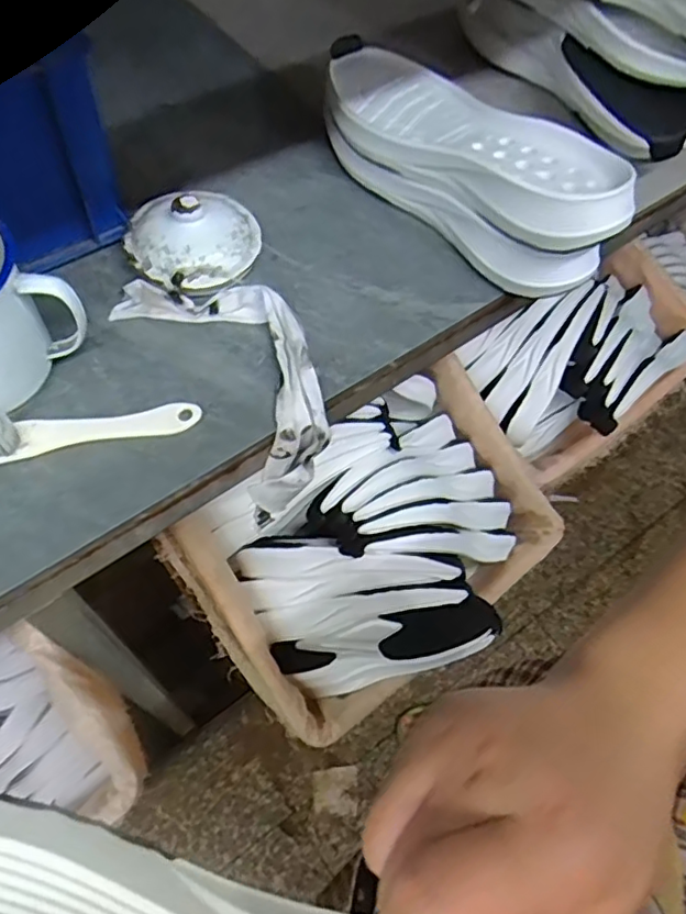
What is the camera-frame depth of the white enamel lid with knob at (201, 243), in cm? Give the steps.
Edges: (123, 243), (262, 243)
True span across the view ≈ 10.4 cm
Span in the image = 262 - 123 = 139 px
Focal length ≈ 650 px
Depth = focal length · true span / span in the image = 650 · 10.4 / 139 = 48.6 cm
